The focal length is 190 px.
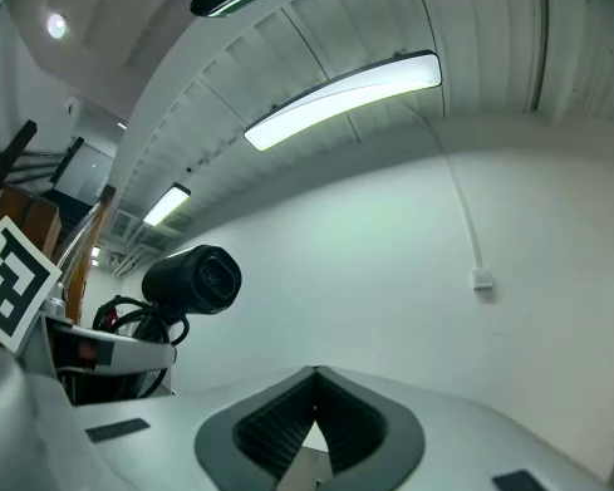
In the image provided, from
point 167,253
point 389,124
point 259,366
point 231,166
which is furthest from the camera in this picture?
point 167,253

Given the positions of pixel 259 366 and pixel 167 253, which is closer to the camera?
pixel 259 366

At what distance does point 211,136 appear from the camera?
5.318 feet

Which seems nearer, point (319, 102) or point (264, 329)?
point (319, 102)

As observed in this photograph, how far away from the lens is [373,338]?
94.5 cm

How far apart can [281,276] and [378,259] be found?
744 millimetres

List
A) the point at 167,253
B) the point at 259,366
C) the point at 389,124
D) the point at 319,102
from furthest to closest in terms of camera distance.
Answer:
1. the point at 167,253
2. the point at 389,124
3. the point at 259,366
4. the point at 319,102

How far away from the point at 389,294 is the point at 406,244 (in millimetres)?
322

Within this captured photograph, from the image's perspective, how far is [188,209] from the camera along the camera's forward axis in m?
2.631

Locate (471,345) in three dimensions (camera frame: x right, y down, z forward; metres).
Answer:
(0.816, 0.474, 0.666)

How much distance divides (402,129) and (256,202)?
1.585 metres

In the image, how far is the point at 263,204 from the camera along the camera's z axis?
1973 millimetres

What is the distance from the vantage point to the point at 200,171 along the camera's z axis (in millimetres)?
2002

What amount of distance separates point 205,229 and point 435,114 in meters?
2.937

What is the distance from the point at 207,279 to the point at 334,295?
42.58 inches

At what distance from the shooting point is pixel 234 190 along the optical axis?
2.313 meters

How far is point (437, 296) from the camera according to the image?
0.857 m

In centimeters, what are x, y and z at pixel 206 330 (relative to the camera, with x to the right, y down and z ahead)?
(-106.7, 87.1, 173.5)

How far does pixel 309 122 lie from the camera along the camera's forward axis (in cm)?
114.7

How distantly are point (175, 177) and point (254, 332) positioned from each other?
2.061 metres

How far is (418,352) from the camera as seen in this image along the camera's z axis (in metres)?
0.792

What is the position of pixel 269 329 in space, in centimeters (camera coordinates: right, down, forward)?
(-29.1, 63.4, 133.4)

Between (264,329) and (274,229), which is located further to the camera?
(274,229)
